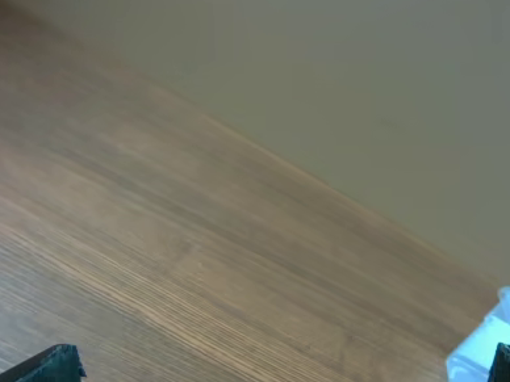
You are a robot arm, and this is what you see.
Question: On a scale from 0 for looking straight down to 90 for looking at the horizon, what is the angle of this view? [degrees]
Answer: 62°

